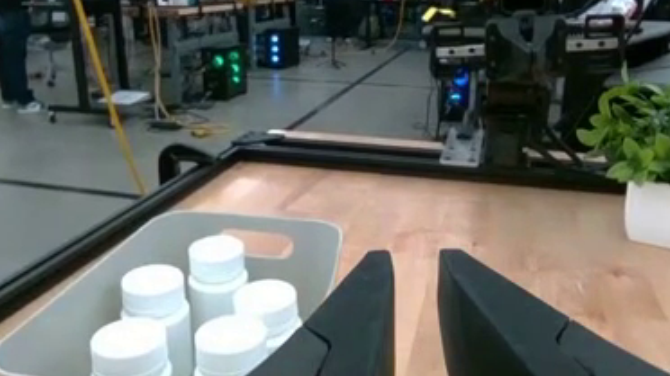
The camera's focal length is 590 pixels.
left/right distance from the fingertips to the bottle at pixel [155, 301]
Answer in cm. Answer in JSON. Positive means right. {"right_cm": -13.0}
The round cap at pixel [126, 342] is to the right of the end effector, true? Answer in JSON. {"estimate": false}
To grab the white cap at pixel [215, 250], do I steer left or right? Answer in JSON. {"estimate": "left"}
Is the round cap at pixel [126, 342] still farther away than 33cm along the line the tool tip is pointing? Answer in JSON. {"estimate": false}
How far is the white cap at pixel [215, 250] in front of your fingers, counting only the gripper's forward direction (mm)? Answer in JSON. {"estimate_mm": 251}
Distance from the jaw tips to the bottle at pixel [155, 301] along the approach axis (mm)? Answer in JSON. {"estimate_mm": 200}
